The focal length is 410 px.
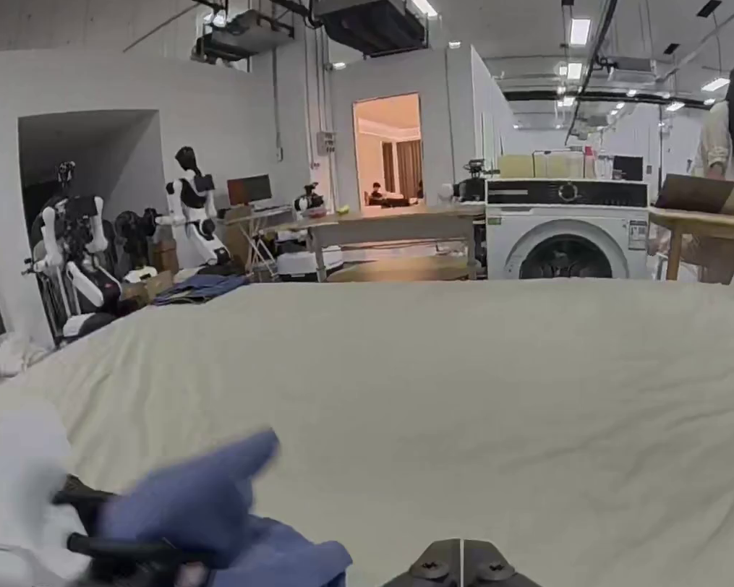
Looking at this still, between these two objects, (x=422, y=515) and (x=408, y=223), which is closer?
(x=422, y=515)

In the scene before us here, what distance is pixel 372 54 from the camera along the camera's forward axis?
5992mm

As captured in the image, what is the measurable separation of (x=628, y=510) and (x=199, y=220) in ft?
13.840

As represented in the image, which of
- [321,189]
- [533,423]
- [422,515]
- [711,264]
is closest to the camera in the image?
[422,515]

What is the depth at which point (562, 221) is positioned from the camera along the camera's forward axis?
1.305 metres

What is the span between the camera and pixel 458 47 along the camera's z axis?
5.665 metres

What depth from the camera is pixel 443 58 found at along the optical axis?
5755 mm

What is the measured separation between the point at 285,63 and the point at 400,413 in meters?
6.796

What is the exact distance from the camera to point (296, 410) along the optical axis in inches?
20.06

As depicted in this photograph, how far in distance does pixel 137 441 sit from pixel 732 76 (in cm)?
255.4

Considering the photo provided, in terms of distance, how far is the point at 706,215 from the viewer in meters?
1.092

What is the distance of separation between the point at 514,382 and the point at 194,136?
18.860ft

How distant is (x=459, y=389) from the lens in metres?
0.500

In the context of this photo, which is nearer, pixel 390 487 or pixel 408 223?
pixel 390 487

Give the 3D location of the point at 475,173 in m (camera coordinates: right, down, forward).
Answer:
(0.729, -0.869, 2.782)

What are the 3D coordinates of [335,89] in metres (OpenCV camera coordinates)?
(-0.656, -3.400, 6.455)

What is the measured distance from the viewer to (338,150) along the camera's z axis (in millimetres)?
6707

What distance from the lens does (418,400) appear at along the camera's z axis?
48.6 centimetres

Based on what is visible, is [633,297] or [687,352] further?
[633,297]

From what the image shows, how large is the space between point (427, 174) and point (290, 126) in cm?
227.3

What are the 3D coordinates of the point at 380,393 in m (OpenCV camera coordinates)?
(0.015, 0.128, 0.519)

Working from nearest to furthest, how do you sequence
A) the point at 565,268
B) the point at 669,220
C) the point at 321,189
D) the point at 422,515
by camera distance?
the point at 422,515 < the point at 669,220 < the point at 565,268 < the point at 321,189

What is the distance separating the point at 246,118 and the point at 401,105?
2.468 metres
